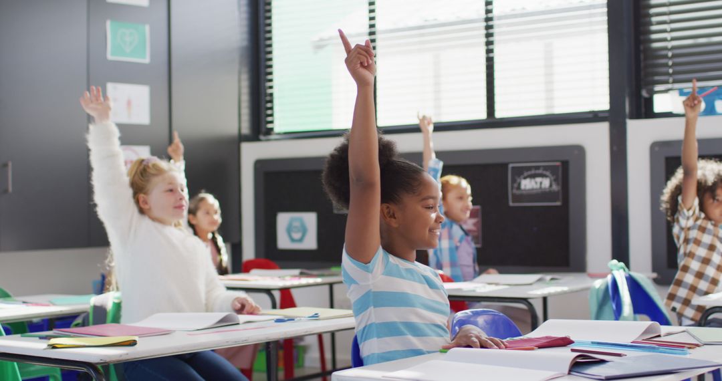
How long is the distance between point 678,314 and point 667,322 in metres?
0.74

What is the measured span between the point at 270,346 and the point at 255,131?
10.3 feet

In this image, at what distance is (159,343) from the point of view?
1.89m

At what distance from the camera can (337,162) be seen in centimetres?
191

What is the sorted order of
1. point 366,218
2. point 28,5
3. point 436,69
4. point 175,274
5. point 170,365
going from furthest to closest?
point 436,69 → point 28,5 → point 175,274 → point 170,365 → point 366,218

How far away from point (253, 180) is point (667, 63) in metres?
2.46

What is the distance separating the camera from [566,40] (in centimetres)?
446

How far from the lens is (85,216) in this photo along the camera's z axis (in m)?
4.38

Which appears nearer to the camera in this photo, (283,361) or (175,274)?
(175,274)

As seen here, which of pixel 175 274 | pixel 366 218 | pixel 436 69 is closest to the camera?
pixel 366 218

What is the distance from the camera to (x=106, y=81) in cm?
448

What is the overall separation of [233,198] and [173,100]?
2.43 feet

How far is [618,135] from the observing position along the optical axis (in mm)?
4199

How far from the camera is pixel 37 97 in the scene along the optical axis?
416 centimetres

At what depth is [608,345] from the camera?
1624 millimetres

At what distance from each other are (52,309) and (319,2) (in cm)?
284

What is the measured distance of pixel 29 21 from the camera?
4.11 m

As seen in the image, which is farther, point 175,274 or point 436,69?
point 436,69

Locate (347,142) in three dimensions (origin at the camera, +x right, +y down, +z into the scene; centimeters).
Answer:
(-3, -11, 191)

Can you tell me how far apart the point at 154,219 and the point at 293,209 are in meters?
2.25

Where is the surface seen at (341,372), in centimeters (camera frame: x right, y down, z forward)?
(-3, 29, 137)

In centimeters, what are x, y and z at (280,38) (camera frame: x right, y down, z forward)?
(-50, -95, 542)

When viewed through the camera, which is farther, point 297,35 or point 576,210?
point 297,35
